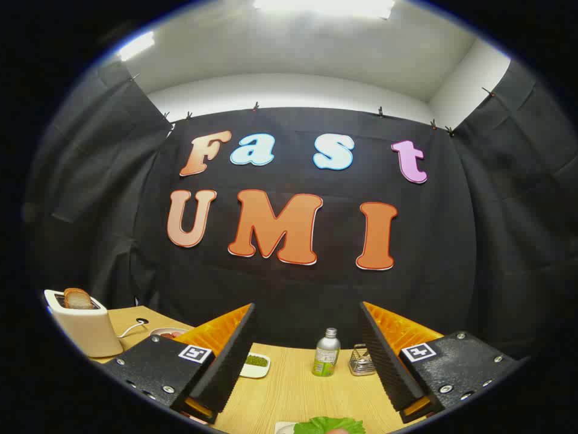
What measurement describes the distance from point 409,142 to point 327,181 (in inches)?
22.95

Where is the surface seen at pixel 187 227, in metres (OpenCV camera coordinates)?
(-0.513, 0.055, 0.904)

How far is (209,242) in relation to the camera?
854mm

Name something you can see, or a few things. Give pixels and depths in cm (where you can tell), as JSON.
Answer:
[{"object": "pale wooden tabletop", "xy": [292, 395]}, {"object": "small wire metal holder", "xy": [362, 360]}, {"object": "ruffled bright green leafy greens", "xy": [329, 425]}, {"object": "silver cap", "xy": [331, 333], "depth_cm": 39.7}, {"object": "small white rectangular dish", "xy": [256, 363], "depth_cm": 40.8}, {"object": "cream plastic toaster", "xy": [85, 325]}]

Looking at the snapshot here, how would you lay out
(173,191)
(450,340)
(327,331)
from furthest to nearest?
(173,191), (327,331), (450,340)

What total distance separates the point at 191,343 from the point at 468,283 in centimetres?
106.6

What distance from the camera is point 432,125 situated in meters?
0.928

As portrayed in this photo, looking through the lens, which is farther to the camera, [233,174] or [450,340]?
[233,174]

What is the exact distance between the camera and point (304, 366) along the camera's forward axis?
0.427 m

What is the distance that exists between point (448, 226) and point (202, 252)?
1.162 metres

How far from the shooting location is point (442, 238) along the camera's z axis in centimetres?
69.5

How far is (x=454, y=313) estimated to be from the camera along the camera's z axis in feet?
1.841

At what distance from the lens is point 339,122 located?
1013 millimetres

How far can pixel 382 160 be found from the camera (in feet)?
2.868

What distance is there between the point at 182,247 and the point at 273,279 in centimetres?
50.4

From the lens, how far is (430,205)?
76.0cm

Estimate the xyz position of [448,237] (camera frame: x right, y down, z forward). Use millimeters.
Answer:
(728, 99, 687)

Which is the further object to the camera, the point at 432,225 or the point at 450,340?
the point at 432,225
